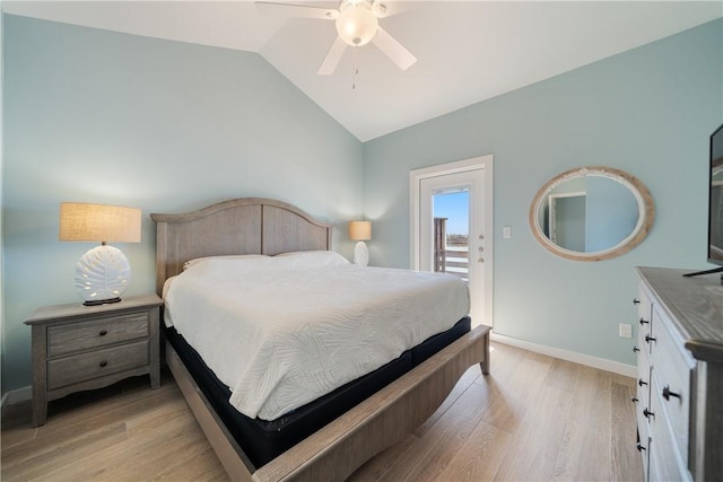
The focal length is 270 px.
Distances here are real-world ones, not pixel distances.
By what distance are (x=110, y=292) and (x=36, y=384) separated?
597 mm

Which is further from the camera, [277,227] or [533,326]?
[277,227]

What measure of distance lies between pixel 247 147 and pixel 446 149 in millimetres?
2276

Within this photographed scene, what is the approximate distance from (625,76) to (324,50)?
8.51 ft

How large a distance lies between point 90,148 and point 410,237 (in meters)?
3.23

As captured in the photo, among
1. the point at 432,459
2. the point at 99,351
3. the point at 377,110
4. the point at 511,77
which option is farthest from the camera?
the point at 377,110

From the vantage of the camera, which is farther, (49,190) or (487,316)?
(487,316)

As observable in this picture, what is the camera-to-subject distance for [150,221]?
2373 mm

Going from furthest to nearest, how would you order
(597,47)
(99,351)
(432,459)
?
(597,47) > (99,351) > (432,459)

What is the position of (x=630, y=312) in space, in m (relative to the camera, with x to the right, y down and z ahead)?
(2.15, 0.57, 2.16)

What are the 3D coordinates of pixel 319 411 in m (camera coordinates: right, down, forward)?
(-0.17, 0.68, 1.08)

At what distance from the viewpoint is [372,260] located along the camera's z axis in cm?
414

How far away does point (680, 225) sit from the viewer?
1964 millimetres

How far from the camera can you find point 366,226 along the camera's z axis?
3.87 metres

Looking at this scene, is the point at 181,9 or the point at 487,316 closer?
the point at 181,9

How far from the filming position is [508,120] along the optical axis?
274 cm

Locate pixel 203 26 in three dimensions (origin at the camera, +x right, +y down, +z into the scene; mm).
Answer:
(-1396, -1901, 2395)

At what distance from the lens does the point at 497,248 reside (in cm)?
285

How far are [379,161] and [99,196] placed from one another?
3.09 meters

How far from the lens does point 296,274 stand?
2.29 metres

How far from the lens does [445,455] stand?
4.59 ft

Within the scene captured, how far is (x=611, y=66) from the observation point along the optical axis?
2.20m

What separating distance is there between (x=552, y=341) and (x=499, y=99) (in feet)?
8.00
